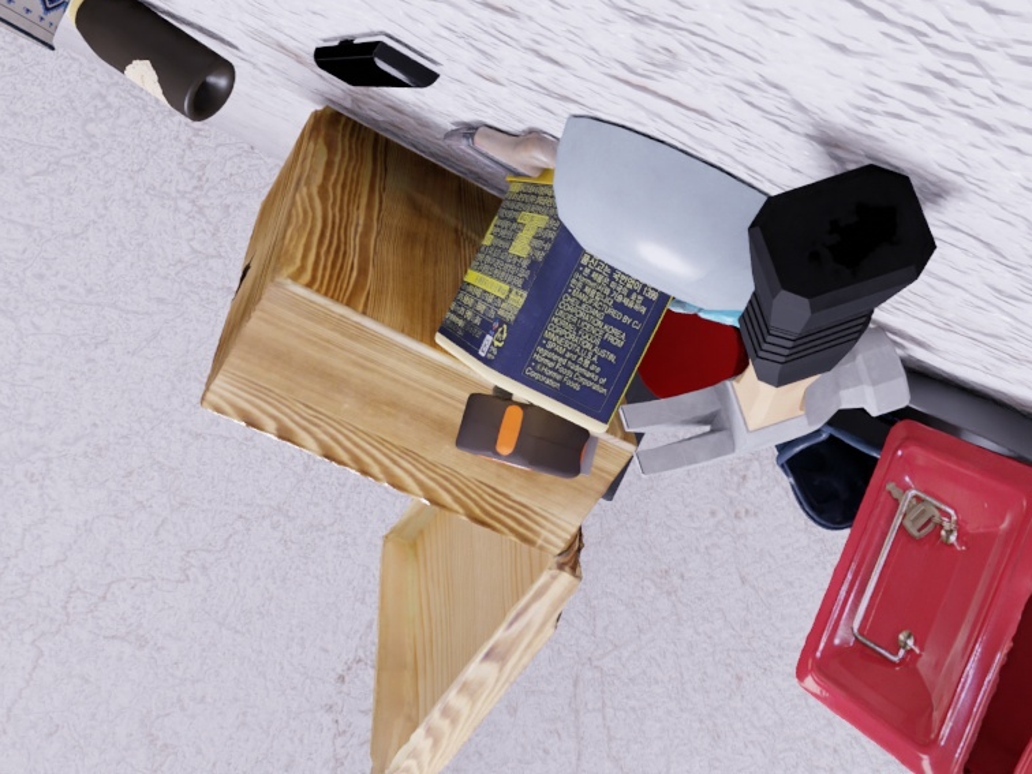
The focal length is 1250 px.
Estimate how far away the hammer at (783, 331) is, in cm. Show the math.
Opposite edges: (905, 176), (644, 473)
Physical size across the view ~ 14.5 cm
Size in the image = sqrt((905 - 644)**2 + (473 - 176)**2) = 395 px
Depth = focal length * physical size / size in the image = 1250 * 14.5 / 395 = 45.9 cm
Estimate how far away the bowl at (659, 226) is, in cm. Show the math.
Opposite edges: (553, 168), (750, 261)
Physical size across the view ~ 8.1 cm
Size in the image = sqrt((750 - 553)**2 + (261 - 168)**2) = 218 px
Depth = focal length * physical size / size in the image = 1250 * 8.1 / 218 = 46.4 cm
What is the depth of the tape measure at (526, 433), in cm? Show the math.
Opposite edges: (462, 415), (595, 452)
Physical size across the view ~ 6.9 cm
Size in the image = sqrt((595 - 462)**2 + (452 - 415)**2) = 138 px
Depth = focal length * physical size / size in the image = 1250 * 6.9 / 138 = 62.5 cm
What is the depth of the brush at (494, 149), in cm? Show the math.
Opposite edges: (444, 139), (556, 153)
Physical size across the view ~ 5.3 cm
Size in the image = sqrt((556 - 444)**2 + (153 - 139)**2) = 113 px
Depth = focal length * physical size / size in the image = 1250 * 5.3 / 113 = 58.6 cm
